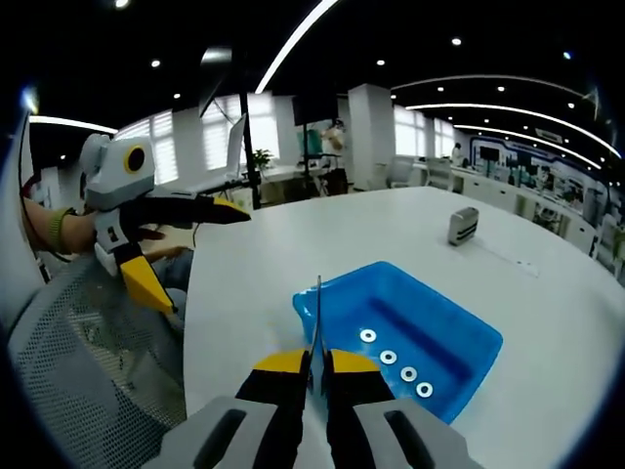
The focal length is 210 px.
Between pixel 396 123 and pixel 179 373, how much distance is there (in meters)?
5.547

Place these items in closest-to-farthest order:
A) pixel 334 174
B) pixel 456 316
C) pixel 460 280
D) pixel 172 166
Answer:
1. pixel 456 316
2. pixel 460 280
3. pixel 334 174
4. pixel 172 166

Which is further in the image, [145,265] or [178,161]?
[178,161]

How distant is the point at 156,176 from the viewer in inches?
116.38

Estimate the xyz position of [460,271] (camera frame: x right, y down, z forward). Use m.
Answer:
(0.247, 0.036, 0.286)

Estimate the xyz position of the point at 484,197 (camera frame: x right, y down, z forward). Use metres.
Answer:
(1.969, -0.602, 1.732)

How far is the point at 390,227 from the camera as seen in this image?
47.5cm

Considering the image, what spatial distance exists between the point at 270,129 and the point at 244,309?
421.5 cm

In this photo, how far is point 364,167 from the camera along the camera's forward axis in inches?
141.25

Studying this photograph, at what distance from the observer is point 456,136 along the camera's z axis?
474.7 centimetres

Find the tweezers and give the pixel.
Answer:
(318, 313)

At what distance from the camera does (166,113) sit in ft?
8.344

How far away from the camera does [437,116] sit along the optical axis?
4.399 m

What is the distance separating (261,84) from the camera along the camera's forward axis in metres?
2.733

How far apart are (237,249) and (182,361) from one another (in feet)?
0.879

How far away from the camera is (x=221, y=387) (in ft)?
0.480

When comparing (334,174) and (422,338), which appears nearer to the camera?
(422,338)

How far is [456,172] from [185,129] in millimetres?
4598
